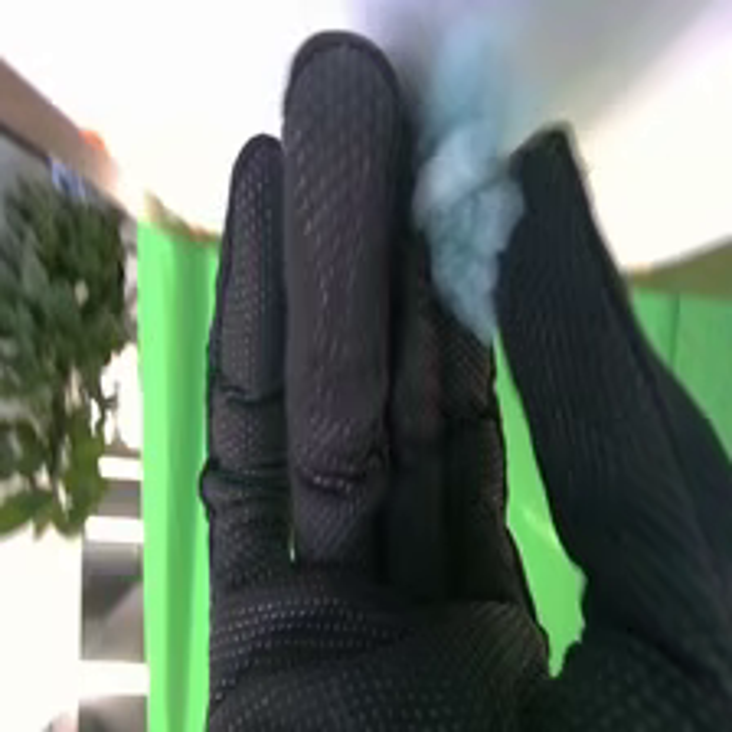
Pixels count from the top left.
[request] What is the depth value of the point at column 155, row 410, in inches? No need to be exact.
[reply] 45 inches.
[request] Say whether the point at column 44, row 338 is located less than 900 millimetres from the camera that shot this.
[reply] No.
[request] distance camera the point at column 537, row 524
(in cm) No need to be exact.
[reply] 117 centimetres.
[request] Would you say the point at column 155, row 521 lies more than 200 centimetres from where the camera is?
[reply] No.
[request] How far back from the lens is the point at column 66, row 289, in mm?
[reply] 2154 millimetres.
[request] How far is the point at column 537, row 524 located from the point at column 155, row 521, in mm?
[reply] 1212 millimetres.
